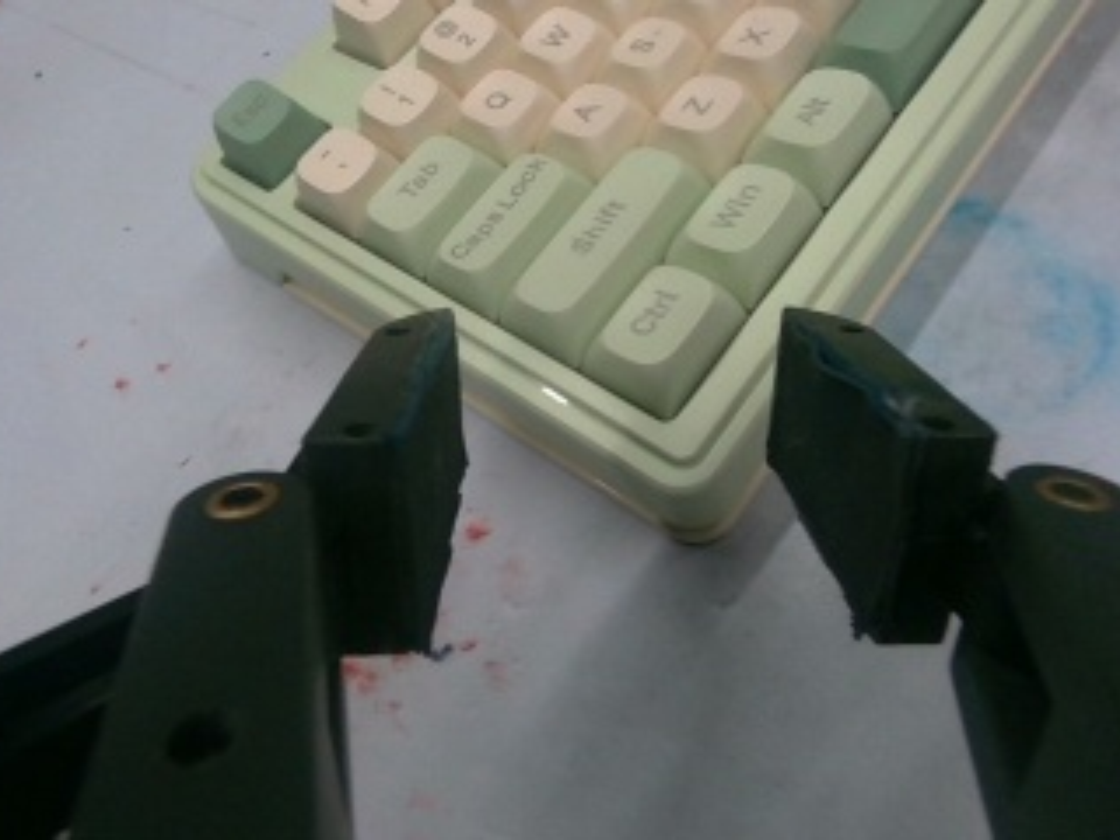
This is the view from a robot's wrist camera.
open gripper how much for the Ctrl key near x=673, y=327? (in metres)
It measures about 0.017 m.
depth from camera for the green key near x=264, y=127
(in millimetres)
It's roughly 157 mm from the lens.
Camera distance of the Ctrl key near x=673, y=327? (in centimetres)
Close to 11.7 cm.
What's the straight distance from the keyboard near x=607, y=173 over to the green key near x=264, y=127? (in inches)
I get 2.9 in.
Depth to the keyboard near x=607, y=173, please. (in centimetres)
I'd estimate 13.9 cm.
